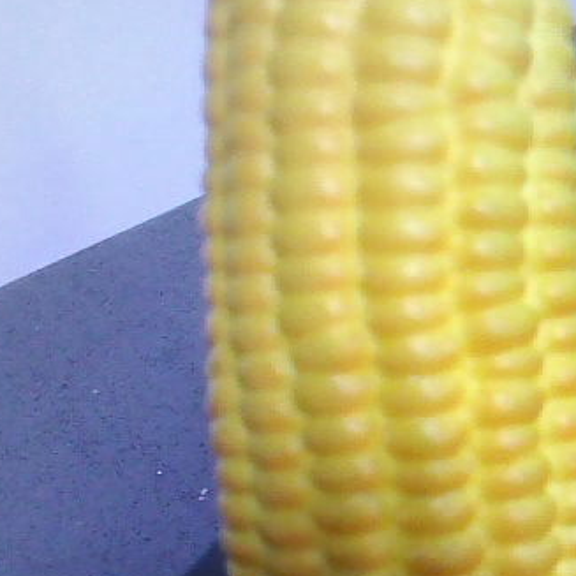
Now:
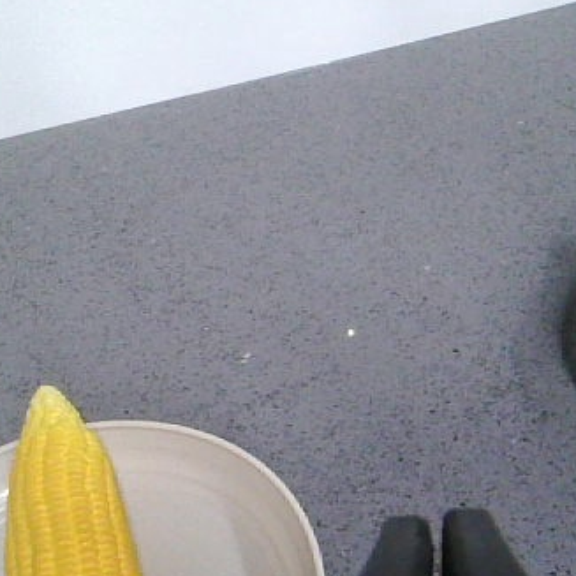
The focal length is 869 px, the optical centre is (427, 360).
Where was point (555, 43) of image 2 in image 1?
hidden
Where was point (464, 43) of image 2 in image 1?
hidden
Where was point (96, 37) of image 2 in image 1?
[8, 201]
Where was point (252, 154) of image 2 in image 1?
[182, 282]
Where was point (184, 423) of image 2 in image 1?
out of view
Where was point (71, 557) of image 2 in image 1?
out of view
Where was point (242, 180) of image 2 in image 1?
[175, 311]
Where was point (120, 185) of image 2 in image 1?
[56, 341]
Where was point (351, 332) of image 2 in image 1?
hidden
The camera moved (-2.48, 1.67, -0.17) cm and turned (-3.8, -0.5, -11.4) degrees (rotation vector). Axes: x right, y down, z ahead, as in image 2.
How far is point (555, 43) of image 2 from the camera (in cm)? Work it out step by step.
Match in image 1: hidden, so can't triangulate
Depth ~ 69.7 cm
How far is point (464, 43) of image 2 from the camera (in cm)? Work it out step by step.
Match in image 1: hidden, so can't triangulate
Depth ~ 69.7 cm
